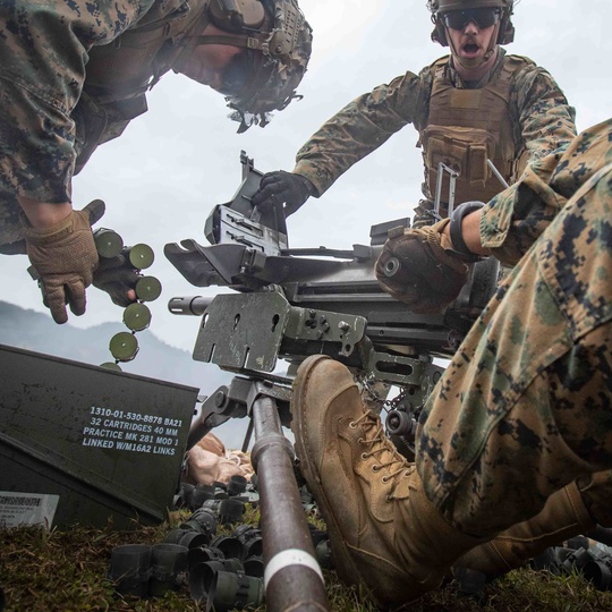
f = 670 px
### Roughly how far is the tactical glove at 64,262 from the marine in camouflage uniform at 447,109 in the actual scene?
Approx. 106.8 cm.

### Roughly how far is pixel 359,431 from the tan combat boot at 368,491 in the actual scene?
Approx. 8.5 cm.

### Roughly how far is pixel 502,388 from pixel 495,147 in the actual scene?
Approx. 127.0 cm.

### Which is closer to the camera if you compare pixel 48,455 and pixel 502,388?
Pixel 502,388.

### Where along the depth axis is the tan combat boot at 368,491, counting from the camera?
Approx. 72.4 cm.

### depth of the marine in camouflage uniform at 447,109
Approx. 173.5 cm.

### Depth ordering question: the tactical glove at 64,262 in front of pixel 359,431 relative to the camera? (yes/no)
No.

